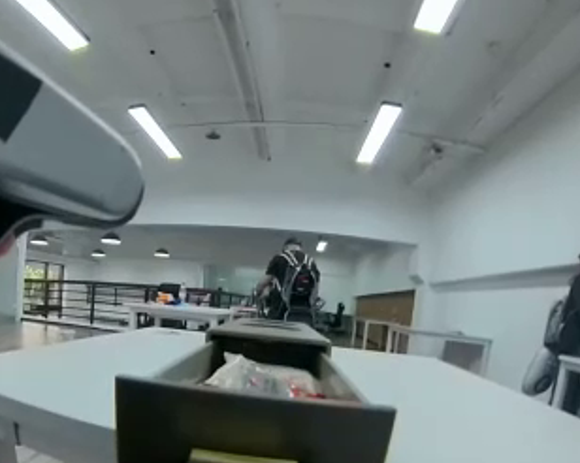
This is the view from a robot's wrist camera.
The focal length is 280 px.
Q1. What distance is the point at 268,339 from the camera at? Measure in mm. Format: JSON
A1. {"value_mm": 233}

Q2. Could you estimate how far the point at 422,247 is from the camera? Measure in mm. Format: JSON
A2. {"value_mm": 4688}

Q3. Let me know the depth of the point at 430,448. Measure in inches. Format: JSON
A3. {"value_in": 6.6}

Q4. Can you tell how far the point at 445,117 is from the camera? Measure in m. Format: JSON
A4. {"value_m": 3.382}

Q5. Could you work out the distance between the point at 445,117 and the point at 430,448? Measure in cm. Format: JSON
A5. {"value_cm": 396.5}

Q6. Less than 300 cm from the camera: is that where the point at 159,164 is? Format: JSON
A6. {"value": false}

